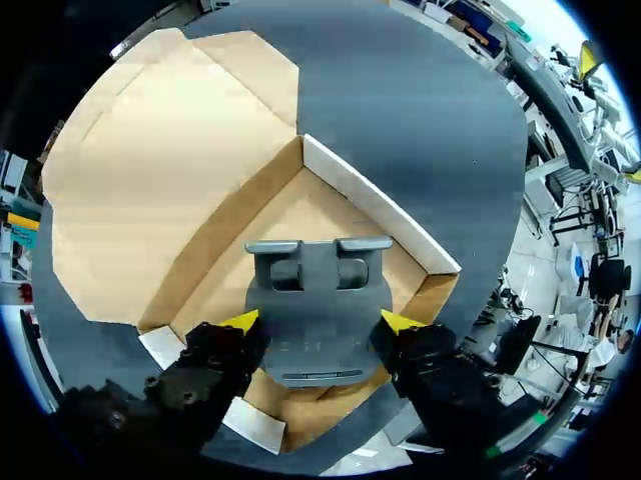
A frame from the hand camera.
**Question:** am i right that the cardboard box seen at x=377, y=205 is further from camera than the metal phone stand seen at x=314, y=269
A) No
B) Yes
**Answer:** B

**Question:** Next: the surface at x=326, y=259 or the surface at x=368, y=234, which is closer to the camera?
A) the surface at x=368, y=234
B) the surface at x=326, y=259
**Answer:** B

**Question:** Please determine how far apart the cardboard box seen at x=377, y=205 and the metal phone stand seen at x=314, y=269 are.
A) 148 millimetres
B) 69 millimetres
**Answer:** B

